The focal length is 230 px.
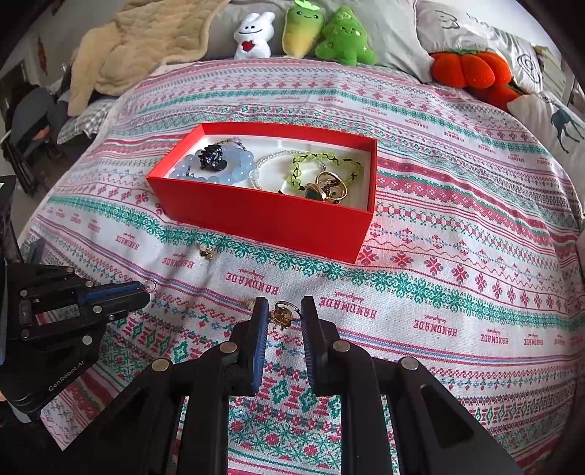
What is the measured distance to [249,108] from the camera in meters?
0.284

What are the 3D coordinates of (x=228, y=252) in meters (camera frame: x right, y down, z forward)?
(-0.045, 0.005, 0.170)

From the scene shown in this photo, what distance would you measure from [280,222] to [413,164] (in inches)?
7.07

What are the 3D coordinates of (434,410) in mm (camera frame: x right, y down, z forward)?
(47, 52, 45)

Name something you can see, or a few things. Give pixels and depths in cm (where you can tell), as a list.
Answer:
- chair (29, 124)
- orange pumpkin cushion (471, 71)
- green bracelet (314, 160)
- blue bead bracelet (234, 168)
- open red box (263, 216): 15.1 cm
- beige blanket (143, 48)

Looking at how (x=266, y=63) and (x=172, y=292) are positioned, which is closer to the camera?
(x=172, y=292)

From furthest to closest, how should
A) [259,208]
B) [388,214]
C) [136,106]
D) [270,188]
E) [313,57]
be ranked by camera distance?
[313,57] > [136,106] > [388,214] > [270,188] > [259,208]

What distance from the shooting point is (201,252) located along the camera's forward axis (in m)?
0.175

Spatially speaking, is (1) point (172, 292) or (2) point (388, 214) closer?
(1) point (172, 292)

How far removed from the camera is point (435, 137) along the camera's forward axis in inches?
10.26

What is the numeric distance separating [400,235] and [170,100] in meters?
0.518

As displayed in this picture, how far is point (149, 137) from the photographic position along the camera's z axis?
11.38 inches

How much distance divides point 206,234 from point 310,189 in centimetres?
9.7

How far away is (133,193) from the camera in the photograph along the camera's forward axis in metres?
0.202

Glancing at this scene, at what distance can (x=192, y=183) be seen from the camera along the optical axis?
0.481ft

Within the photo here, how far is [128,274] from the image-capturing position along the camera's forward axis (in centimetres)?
16.6

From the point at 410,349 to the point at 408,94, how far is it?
0.405 metres

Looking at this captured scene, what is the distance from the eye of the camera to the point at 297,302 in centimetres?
15.0
